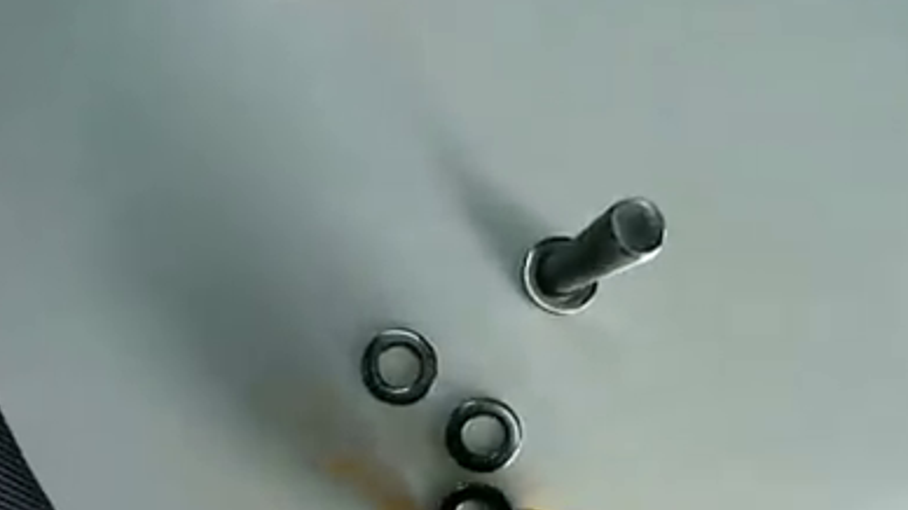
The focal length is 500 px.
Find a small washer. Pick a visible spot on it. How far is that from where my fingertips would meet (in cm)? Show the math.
Where the fingertips would meet: pixel (495, 503), depth ≈ 12.8 cm
Small washer: pixel (389, 340), depth ≈ 12.5 cm
Ahead = object depth - fingertip depth = 12.5 - 12.8 = -0.3 cm
Right of the fingertips ≈ -2.8 cm
Down from the fingertips ≈ -4.5 cm
Straight-line distance = √(ahead² + right² + down²) = √((-0.3)² + (-2.8)² + (-4.5)²) = 5.3 cm
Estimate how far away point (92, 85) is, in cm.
13.1
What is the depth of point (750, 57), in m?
0.137
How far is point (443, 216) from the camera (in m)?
0.129
